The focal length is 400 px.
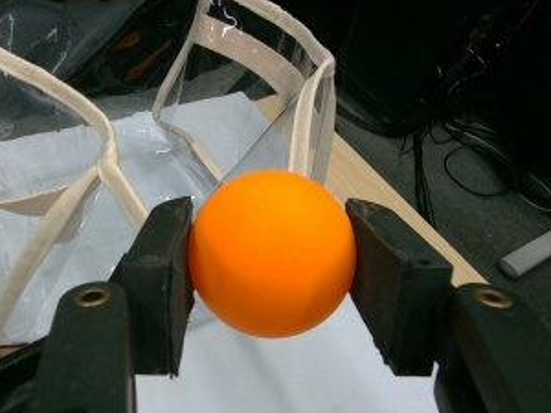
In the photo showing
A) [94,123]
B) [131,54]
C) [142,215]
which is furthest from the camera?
[131,54]

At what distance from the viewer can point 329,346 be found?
0.338m

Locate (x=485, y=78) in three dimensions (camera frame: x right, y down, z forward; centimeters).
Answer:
(87.0, -53.6, 175.1)

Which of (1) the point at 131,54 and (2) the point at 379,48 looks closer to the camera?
(1) the point at 131,54

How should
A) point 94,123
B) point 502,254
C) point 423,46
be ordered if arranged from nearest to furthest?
point 94,123 < point 502,254 < point 423,46

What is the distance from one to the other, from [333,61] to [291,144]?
0.055m

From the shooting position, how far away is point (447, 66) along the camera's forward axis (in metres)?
1.609

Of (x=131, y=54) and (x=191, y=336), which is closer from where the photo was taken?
(x=191, y=336)

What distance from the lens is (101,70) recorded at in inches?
12.93

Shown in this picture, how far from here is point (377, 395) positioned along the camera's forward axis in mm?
320

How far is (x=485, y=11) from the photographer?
5.041 feet

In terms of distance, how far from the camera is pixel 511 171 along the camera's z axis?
163.6 centimetres

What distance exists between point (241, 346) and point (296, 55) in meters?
0.230

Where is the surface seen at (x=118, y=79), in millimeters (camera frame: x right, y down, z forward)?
(-142, -115, 348)

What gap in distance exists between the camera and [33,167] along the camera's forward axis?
1.245 ft

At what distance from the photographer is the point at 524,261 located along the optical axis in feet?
4.334

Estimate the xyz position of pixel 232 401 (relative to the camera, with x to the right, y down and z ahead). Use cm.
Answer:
(-3.2, 14.3, 29.1)

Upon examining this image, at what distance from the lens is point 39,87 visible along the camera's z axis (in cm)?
19.9

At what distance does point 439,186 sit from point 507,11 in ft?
2.358

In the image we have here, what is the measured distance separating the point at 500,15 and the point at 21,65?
5.959 feet

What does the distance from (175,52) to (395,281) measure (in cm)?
35.3

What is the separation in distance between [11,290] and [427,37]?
157.8 cm
